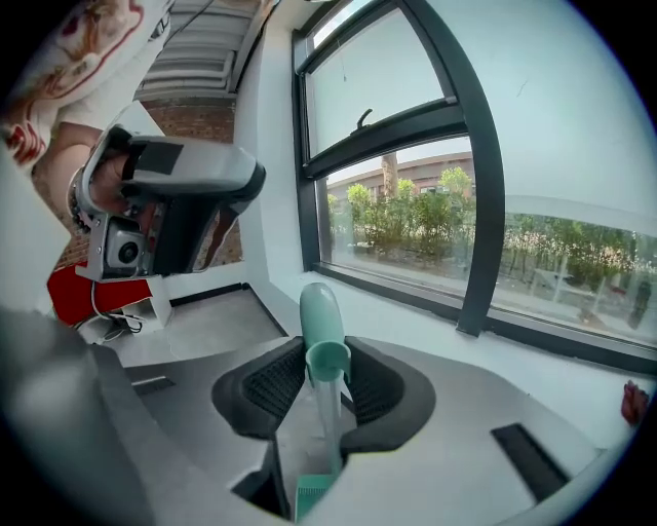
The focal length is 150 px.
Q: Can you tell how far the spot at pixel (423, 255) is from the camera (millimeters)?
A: Roughly 555 millimeters.
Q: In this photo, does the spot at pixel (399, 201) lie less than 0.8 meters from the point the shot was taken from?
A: Yes
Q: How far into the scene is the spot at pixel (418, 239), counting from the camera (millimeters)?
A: Looks like 558 millimeters.
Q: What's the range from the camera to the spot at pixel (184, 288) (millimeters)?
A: The camera is 1380 millimeters from the spot at pixel (184, 288).
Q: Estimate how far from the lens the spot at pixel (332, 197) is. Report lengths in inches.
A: Roughly 35.6 inches from the viewpoint.
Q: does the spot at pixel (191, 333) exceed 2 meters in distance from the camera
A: No
